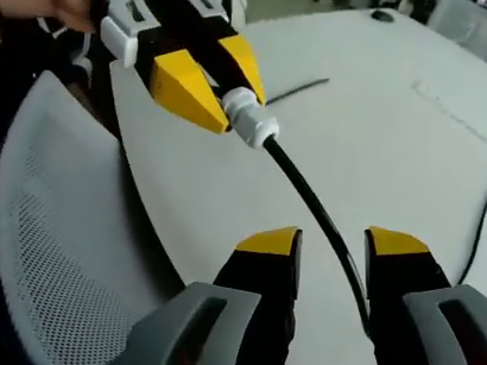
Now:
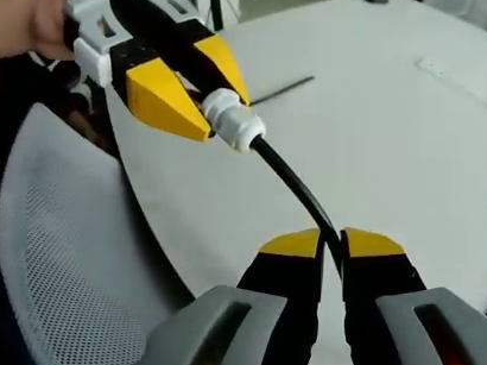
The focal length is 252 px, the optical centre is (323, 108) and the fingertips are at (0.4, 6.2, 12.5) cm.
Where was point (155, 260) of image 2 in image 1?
[147, 246]
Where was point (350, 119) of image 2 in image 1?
[350, 130]
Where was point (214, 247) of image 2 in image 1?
[207, 237]
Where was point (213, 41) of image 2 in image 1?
[236, 40]
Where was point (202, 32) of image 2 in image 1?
[226, 30]
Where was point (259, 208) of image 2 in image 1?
[254, 203]
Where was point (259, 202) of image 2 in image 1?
[255, 197]
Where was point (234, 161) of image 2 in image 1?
[236, 154]
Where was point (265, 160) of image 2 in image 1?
[274, 159]
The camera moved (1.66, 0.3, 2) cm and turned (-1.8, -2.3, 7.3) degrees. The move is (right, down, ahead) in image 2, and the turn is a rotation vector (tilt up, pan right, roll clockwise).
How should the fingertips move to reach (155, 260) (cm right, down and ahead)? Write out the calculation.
Same point in image 1: (147, 246)
Lens distortion: too large to triangulate
Depth by eye ≈ 19.4 cm
Right of the camera ≈ -18.8 cm
Down from the camera ≈ 17.0 cm
From the fingertips = (right, down, depth) − fingertips = (-18.8, 17.0, 19.4) − (0.4, 6.2, 12.5) = (-19.2, 10.8, 6.9) cm
Would closing now pinch that exact spot? no
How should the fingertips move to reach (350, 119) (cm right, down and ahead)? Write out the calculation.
Same point in image 1: (350, 130)
Lens distortion: too large to triangulate
Depth by eye ≈ 38.7 cm
Right of the camera = (x − centre x) × depth ÷ focal length = (350 − 323) × 38.7 ÷ 252 = 4.1 cm
Down from the camera = (y − centre y) × depth ÷ focal length = (119 − 108) × 38.7 ÷ 252 = 1.7 cm
From the fingertips = (right, down, depth) − fingertips = (4.1, 1.7, 38.7) − (0.4, 6.2, 12.5) = (3.7, -4.5, 26.2) cm
Would closing now pinch that exact spot? no
